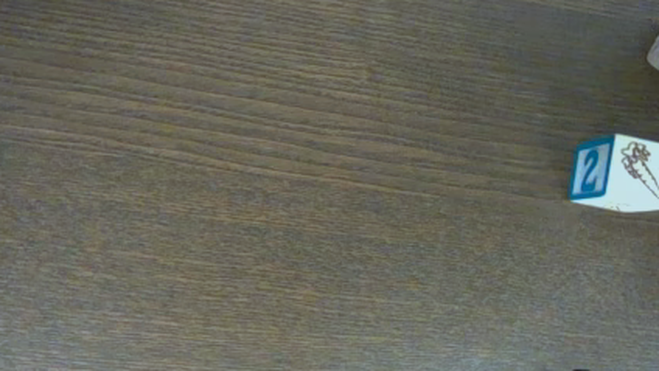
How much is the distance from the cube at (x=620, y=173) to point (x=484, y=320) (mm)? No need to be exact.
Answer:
93 mm.
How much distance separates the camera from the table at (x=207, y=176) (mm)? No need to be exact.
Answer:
239 mm.
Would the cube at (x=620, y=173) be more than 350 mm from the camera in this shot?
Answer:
Nope.
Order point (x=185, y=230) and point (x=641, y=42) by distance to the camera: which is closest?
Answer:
Point (x=185, y=230).
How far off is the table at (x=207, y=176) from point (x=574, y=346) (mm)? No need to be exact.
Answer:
202 mm.
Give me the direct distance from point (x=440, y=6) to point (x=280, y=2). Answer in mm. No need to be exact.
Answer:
81 mm.
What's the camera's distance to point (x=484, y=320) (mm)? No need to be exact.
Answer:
248 mm.
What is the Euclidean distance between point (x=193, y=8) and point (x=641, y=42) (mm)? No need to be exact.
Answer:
232 mm.
